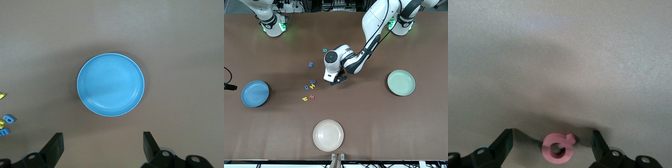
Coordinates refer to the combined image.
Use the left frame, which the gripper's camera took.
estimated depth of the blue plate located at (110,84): 414 millimetres
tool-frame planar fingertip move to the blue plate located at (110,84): 7 millimetres to the right, 31 millimetres up
